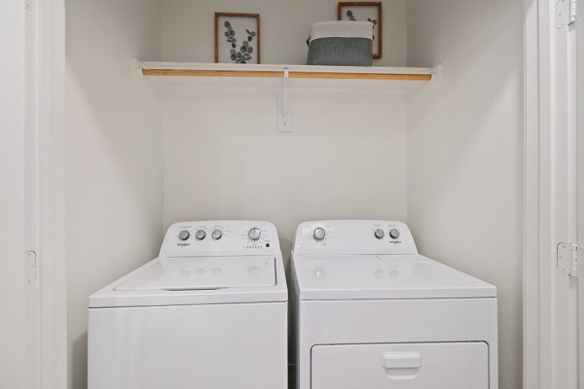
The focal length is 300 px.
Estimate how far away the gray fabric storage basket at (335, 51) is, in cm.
150.4
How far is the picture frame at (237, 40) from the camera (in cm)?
174.4
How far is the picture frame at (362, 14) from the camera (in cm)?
179.0
